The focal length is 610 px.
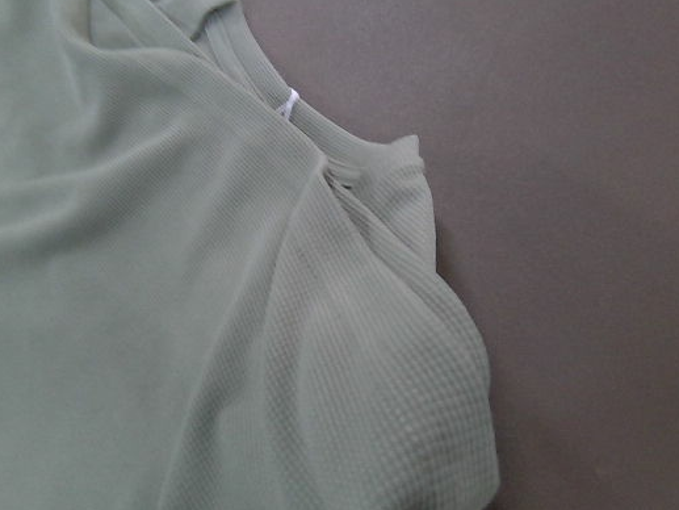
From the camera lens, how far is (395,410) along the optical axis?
7.69 inches

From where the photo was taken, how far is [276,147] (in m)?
0.309

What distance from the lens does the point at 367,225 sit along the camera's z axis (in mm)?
264

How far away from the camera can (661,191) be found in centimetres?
27.4

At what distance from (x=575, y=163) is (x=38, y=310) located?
0.288 metres

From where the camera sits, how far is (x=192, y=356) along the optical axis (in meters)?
0.295

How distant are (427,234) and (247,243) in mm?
88

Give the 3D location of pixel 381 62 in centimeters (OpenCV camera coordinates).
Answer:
(2.2, -10.3, 32.5)

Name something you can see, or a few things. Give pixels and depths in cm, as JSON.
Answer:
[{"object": "collar", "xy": [214, 23], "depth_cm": 35.8}]

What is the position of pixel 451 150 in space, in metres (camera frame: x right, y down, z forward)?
(0.055, -0.052, 0.303)

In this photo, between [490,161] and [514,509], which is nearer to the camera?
[514,509]

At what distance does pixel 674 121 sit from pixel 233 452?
0.812 feet

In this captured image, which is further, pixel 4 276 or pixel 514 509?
pixel 4 276

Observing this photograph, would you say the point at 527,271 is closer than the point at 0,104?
Yes

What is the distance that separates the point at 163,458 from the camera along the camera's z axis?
28.5 cm

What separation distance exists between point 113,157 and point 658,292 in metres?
0.284

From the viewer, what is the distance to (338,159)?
0.314m

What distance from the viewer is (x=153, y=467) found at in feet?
0.939
